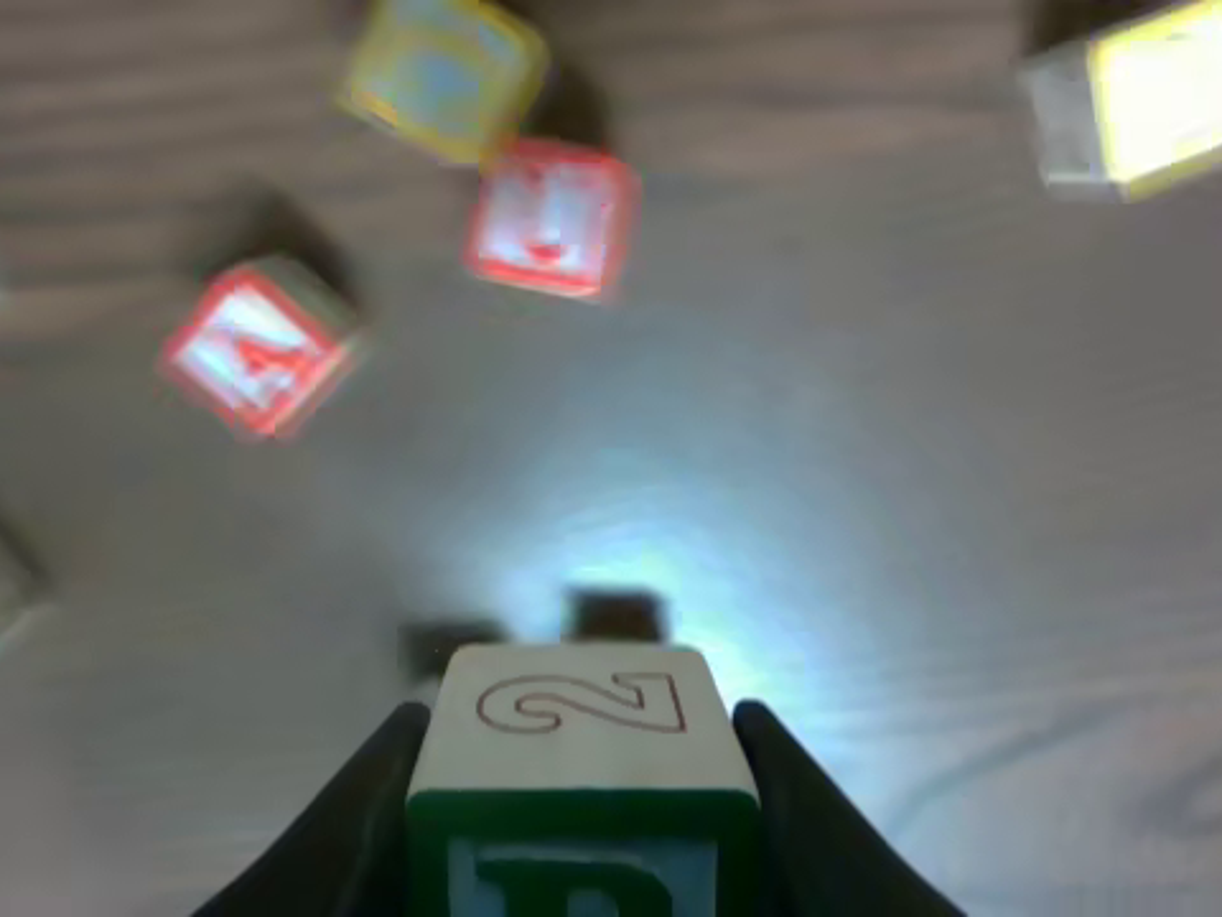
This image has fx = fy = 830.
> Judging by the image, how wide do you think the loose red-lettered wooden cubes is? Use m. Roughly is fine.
0.04 m
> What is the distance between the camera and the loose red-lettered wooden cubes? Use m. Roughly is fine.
0.19 m
